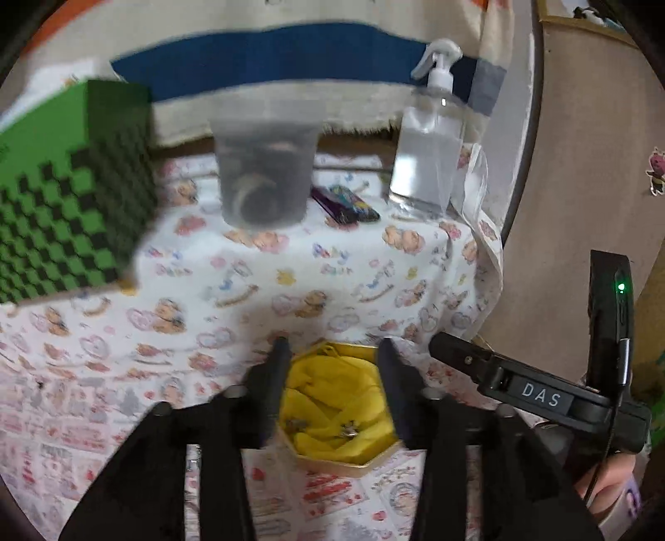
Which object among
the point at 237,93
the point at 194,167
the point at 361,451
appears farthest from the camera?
the point at 194,167

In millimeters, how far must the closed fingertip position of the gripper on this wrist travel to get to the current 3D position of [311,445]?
98

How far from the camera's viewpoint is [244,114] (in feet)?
0.45

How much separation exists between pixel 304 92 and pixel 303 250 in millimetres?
154

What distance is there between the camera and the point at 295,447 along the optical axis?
0.16 metres

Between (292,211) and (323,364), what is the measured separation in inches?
5.53

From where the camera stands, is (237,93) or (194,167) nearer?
(237,93)

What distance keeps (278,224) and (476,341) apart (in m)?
0.34

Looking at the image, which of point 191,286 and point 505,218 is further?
point 505,218

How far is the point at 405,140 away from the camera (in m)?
0.23

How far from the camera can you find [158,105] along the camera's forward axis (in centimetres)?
15.7

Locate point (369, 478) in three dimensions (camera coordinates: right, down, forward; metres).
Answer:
(0.032, 0.169, 0.164)

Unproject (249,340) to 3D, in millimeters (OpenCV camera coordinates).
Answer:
(-79, 60, 233)

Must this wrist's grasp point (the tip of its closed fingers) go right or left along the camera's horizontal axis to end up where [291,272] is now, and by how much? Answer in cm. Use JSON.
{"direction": "left", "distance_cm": 3.1}

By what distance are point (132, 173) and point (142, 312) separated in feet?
0.37

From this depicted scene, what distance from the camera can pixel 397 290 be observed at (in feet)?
0.87

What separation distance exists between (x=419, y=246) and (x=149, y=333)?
0.870ft

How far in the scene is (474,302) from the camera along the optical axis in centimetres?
34.7

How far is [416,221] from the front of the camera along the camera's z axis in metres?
0.25

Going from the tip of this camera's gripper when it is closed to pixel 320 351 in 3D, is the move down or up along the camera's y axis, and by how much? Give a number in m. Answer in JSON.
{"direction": "down", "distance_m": 0.037}

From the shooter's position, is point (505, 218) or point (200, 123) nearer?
point (200, 123)

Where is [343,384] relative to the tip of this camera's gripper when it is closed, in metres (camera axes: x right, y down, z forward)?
(0.012, 0.066, 0.095)

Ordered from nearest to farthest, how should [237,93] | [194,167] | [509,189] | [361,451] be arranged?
[361,451] → [237,93] → [194,167] → [509,189]

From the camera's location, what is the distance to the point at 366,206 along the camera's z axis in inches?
9.49

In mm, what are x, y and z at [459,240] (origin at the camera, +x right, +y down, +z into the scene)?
(139, -40, 251)

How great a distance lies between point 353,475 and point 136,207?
277 mm

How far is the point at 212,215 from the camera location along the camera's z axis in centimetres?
20.7
